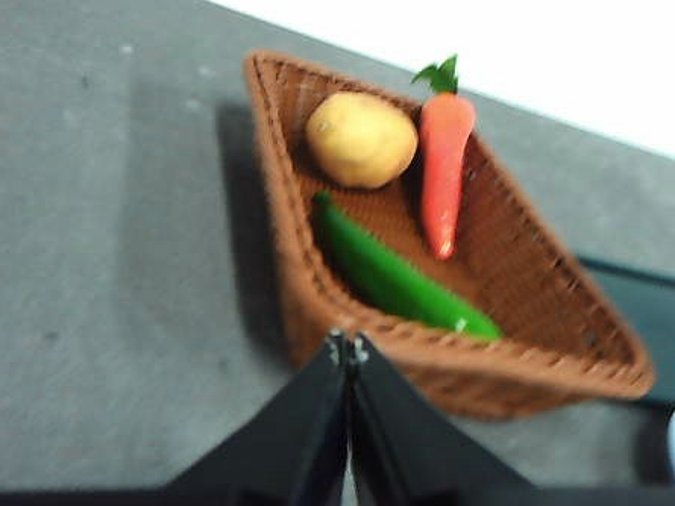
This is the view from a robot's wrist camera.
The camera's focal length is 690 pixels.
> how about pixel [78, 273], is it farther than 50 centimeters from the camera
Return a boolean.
False
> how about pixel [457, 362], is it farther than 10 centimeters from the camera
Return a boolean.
True
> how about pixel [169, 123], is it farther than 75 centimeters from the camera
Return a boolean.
False
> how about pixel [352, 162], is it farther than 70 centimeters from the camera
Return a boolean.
False
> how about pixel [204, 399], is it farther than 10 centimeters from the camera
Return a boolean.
True
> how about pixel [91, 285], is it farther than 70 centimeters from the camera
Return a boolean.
False
